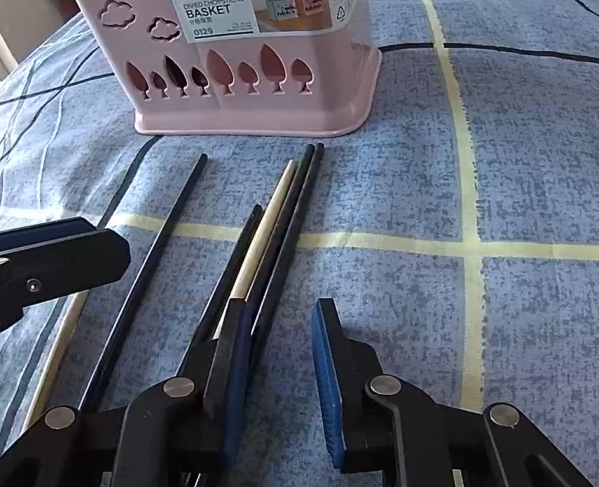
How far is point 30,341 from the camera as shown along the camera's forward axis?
0.144 m

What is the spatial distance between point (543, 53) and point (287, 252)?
0.211 meters

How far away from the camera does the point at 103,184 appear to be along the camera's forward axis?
0.196 meters

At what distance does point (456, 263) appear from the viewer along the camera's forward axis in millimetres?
131

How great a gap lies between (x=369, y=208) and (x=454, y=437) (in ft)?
0.324

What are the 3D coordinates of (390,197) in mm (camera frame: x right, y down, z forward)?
(36, -18, 153)

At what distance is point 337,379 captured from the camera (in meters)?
0.084

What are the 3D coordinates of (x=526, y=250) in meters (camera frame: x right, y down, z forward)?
(0.084, 0.004, 0.127)

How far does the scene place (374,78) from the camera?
0.203 meters

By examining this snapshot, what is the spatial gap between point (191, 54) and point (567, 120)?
0.193 m

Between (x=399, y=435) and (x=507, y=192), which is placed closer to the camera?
(x=399, y=435)

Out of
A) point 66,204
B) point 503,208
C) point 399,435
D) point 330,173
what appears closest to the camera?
point 399,435

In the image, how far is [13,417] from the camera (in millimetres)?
123

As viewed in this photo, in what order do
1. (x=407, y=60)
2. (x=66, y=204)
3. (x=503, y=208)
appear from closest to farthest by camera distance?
1. (x=503, y=208)
2. (x=66, y=204)
3. (x=407, y=60)

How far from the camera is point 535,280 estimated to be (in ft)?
0.391

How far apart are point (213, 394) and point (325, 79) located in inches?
5.56

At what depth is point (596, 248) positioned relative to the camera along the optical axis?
0.391 feet

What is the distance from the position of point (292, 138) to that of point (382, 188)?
0.191 ft

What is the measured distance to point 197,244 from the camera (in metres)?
0.160

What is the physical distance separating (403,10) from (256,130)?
0.557 feet

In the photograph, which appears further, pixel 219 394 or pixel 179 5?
pixel 179 5

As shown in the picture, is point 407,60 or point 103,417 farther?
point 407,60

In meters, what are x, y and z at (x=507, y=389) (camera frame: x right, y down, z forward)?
(0.064, 0.046, 0.103)
